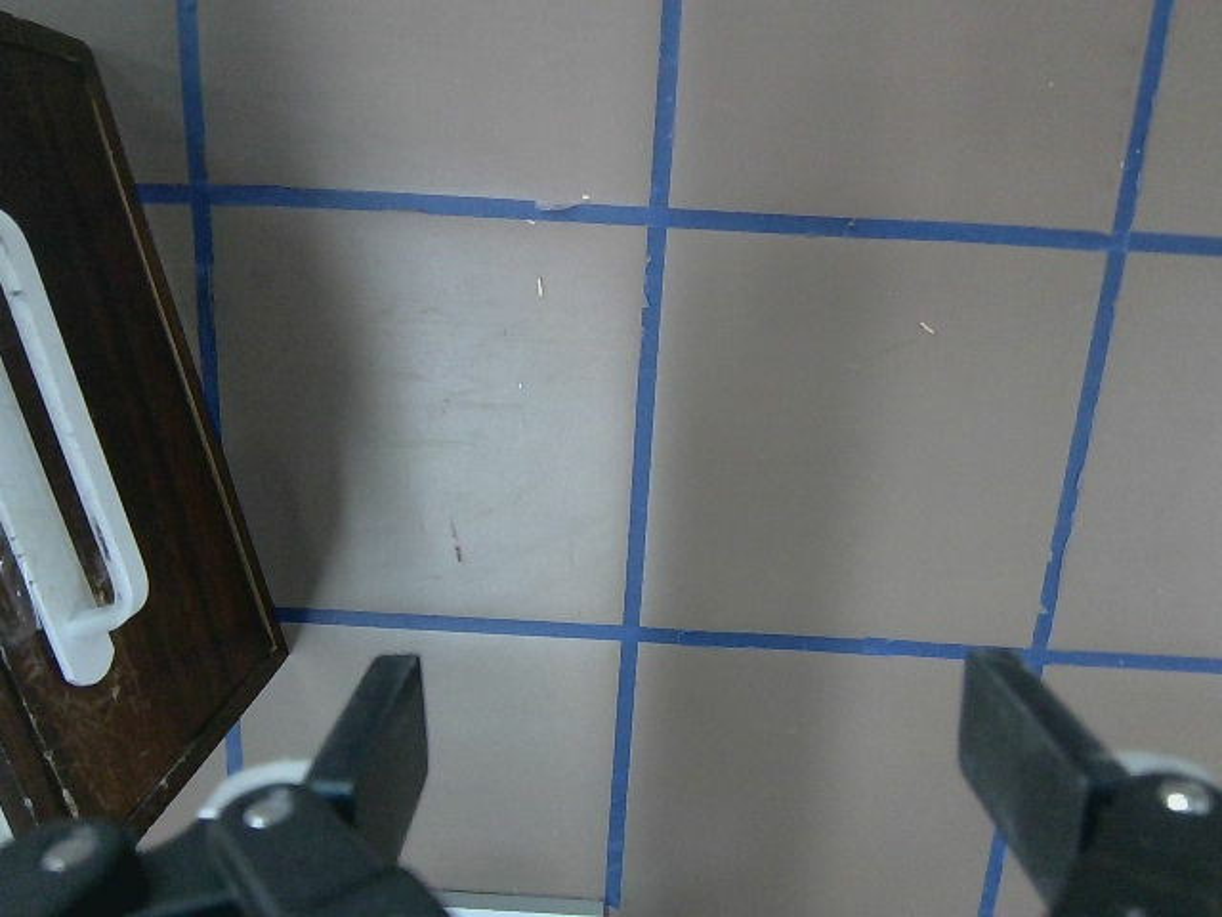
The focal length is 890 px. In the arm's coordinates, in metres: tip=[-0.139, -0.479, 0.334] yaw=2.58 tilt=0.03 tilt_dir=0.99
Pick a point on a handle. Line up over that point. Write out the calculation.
Handle: pixel (79, 625)
Going straight down, the gripper lands at: (662, 379)
Offset right in the picture ≈ -0.229 m
Offset up in the picture ≈ -0.067 m
Picture right, in the arm's axes = (cos(yaw), sin(yaw)) = (cos(2.58), sin(2.58)) = (-0.846, 0.533)
Picture up, in the arm's axes = (-sin(yaw), cos(yaw)) = (-0.533, -0.846)
Move = offset right * picture right + offset up * picture up = -0.229 * (-0.846, 0.533) + (-0.067) * (-0.533, -0.846) = (0.229, -0.065) m
Goal = tip + move = (-0.139, -0.479) + (0.229, -0.065) = (0.090, -0.544) m
Length of the move = sqrt(0.229^2 + (-0.065)^2) = 0.238 m
Already lined up (within 0.02 m)? 0.238 >= 0.02, so no
